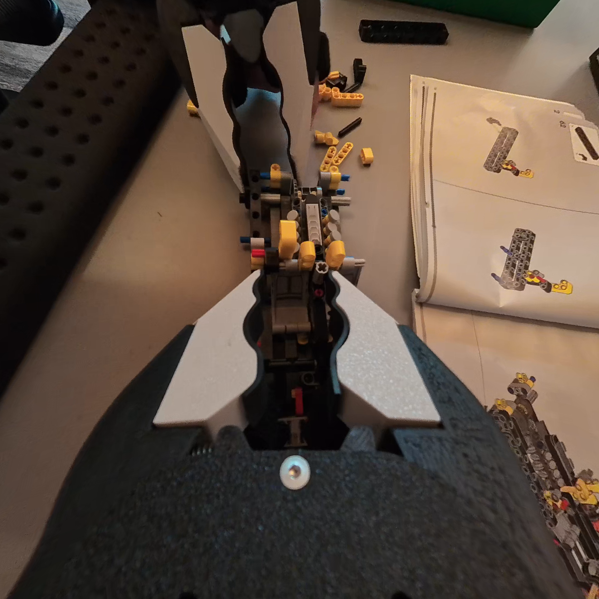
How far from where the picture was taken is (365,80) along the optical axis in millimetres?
271

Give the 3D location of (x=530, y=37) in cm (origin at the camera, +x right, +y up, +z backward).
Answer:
(29.3, 33.3, -31.9)

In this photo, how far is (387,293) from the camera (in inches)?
7.78

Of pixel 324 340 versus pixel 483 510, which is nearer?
pixel 483 510

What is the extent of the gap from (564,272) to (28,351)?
38.7cm

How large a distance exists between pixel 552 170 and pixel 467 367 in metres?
0.228

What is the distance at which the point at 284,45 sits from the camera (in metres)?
0.159

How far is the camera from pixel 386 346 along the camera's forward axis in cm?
8.4

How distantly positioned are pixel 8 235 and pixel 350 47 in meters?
0.368

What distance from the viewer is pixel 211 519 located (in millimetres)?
44

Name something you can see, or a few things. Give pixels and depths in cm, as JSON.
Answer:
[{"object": "black perforated board", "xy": [65, 129], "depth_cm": 19.3}, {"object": "assembly", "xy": [291, 311], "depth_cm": 15.7}, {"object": "black beam", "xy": [403, 31], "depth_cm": 28.8}]

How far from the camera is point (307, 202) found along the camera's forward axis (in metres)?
0.176

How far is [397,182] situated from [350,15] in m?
0.247

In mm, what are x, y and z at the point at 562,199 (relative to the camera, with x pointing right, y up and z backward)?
(243, 92, -232)

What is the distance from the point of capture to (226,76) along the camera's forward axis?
0.541ft

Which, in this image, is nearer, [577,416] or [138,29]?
[577,416]

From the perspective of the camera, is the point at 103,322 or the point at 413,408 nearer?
the point at 413,408

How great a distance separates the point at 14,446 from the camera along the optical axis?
0.484 feet
